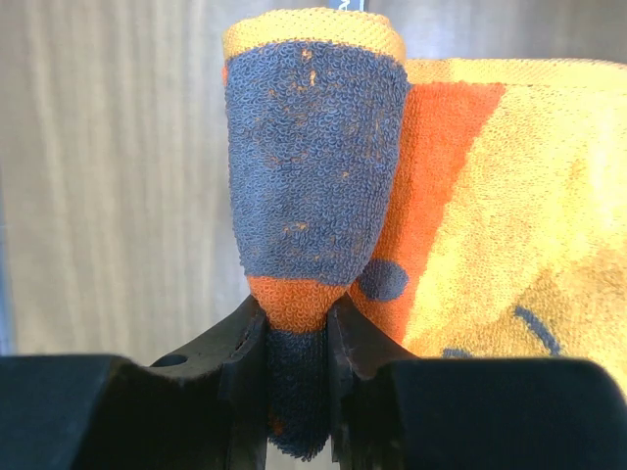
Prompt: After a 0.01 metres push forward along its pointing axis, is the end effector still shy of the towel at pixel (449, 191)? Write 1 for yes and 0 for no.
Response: 1

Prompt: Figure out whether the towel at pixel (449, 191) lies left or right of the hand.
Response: right

